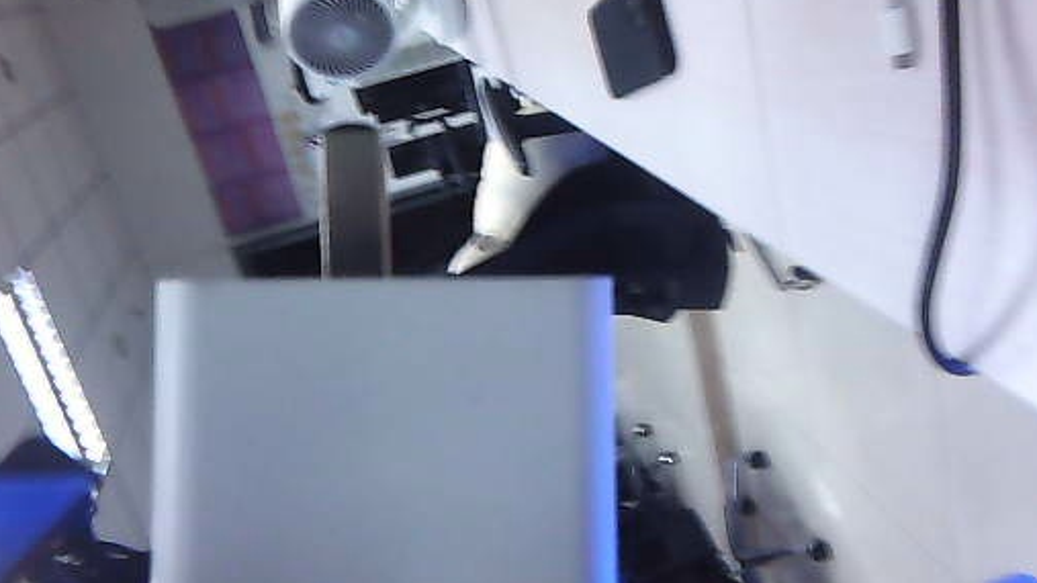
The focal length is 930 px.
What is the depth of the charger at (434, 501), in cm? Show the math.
True size ≈ 4.2 cm
Edges: (152, 501), (614, 501)
Size in pixels = 614 - 152 = 462 px
Depth = focal length × true size / size in pixels = 930 × 4.2 / 462 = 8.5 cm
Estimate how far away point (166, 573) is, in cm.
8.4
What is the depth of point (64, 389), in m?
4.699
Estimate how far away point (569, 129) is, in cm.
194.6
